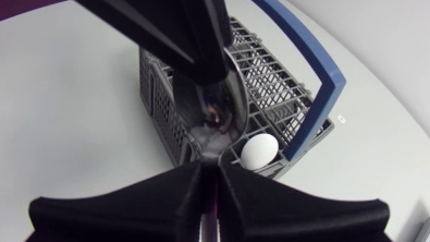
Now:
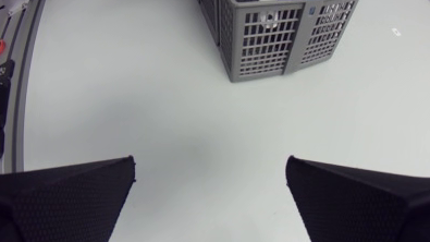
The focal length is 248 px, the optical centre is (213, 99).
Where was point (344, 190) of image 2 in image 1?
on the gripper
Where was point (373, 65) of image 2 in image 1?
[323, 164]
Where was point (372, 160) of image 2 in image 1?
out of view
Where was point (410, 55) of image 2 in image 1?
[355, 140]
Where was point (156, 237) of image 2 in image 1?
out of view
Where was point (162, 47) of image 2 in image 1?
[118, 170]
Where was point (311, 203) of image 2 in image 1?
on the gripper
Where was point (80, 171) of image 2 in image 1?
on the gripper
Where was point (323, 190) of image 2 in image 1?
on the gripper
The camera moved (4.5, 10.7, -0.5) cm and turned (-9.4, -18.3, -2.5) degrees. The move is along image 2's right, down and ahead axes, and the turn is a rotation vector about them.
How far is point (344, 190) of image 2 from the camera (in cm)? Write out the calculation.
Match in image 1: it moves with the camera, so can't triangulate
Depth by eye ≈ 6.1 cm
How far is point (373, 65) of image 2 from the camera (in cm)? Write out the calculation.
Match in image 1: (323, 164)
Lens distortion: too large to triangulate
Depth by eye ≈ 30.3 cm
